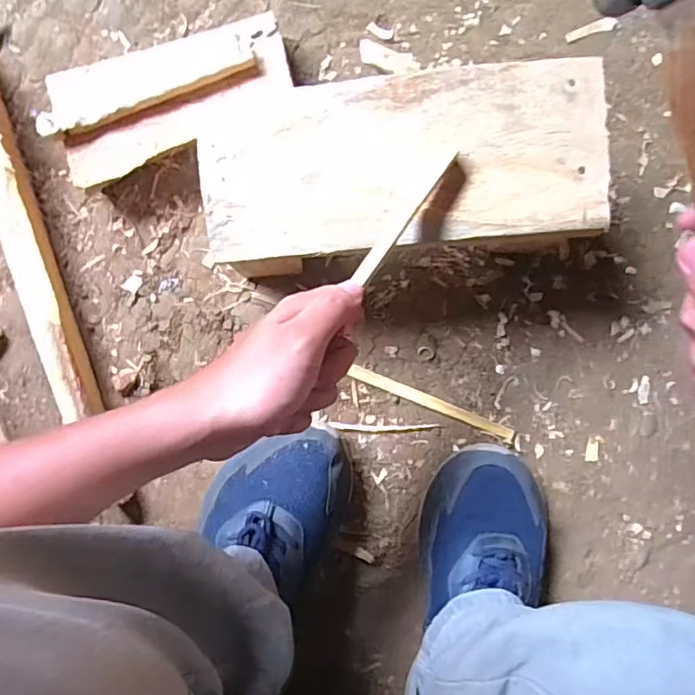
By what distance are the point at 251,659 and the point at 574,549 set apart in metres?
0.321

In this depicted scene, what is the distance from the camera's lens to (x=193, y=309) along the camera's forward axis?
0.503 meters

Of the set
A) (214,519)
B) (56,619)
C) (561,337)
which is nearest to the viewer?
(56,619)

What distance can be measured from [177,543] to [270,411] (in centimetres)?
8.6

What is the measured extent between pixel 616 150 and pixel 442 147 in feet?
0.770

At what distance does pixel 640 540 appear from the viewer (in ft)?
1.695

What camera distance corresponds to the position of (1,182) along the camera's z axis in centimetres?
45.2

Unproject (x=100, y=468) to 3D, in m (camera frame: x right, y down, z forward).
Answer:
(-0.115, 0.057, 0.256)

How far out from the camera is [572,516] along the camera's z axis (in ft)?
1.699

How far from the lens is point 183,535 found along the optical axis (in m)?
0.291

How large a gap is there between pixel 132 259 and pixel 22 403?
0.168m

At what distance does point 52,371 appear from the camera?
1.511 ft

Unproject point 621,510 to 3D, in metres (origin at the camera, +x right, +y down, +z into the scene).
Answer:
(0.258, 0.154, 0.518)

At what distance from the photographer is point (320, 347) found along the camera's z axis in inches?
11.54

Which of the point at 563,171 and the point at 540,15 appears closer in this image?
the point at 563,171

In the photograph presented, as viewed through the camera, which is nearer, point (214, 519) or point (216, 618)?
point (216, 618)

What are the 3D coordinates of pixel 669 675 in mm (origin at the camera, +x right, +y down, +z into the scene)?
(168, 172, 287)

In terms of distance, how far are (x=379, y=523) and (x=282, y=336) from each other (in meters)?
0.289

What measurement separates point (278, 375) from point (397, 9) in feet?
1.283

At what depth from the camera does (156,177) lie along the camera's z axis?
49.2 cm

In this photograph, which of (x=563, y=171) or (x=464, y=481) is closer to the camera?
(x=563, y=171)

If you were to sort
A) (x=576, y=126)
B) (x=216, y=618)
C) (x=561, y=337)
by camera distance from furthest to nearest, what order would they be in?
(x=561, y=337) > (x=576, y=126) > (x=216, y=618)

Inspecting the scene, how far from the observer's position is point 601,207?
366 mm
